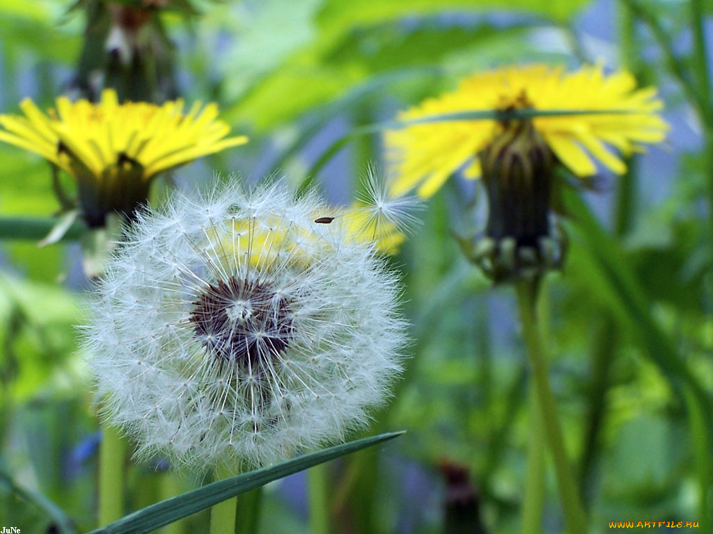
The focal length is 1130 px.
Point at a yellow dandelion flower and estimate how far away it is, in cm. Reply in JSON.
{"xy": [533, 92], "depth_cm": 19.1}
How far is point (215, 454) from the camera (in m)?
0.139
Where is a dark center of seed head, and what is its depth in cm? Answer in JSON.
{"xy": [241, 322], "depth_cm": 14.3}
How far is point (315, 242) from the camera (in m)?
0.155
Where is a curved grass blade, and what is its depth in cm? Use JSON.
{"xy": [428, 120], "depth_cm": 16.9}
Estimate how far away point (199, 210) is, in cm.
15.6
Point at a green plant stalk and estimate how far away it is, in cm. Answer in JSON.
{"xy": [111, 475], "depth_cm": 16.4}
